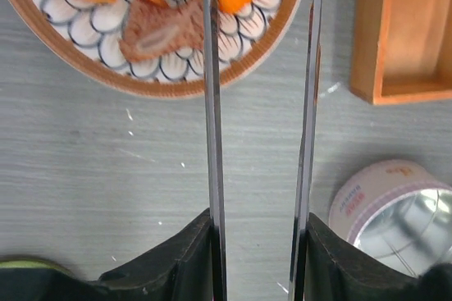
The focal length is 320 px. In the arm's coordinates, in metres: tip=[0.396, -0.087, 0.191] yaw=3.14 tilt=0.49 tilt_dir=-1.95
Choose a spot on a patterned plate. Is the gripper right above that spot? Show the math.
Patterned plate: at (83, 31)
Going straight down, the gripper lands at: (225, 120)
Offset right in the picture ≈ -0.104 m
Offset up in the picture ≈ 0.077 m
Picture right, in the arm's axes = (cos(yaw), sin(yaw)) = (cos(3.14), sin(3.14)) = (-1.000, 0.002)
Picture up, in the arm's axes = (-sin(yaw), cos(yaw)) = (-0.002, -1.000)
Move = offset right * picture right + offset up * picture up = -0.104 * (-1.000, 0.002) + 0.077 * (-0.002, -1.000) = (0.104, -0.077) m
Target = tip + move = (0.396, -0.087) + (0.104, -0.077) = (0.500, -0.164) m
Distance to move = sqrt(0.104^2 + (-0.077)^2) = 0.129 m
Lined up (within 0.02 m)? 0.129 >= 0.02, so no
